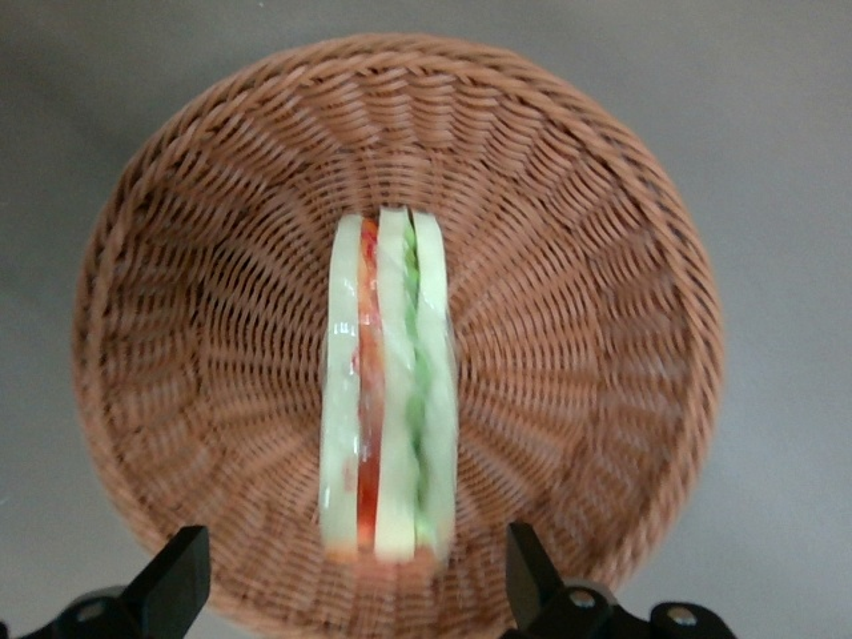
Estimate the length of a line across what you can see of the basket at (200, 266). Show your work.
True span ≈ 28.6 cm
Opposite edges: (73, 336), (720, 336)
Span in pixels = 720 − 73 = 647 px
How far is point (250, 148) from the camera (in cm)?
23.0
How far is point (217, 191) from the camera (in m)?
0.239
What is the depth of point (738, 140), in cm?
26.2
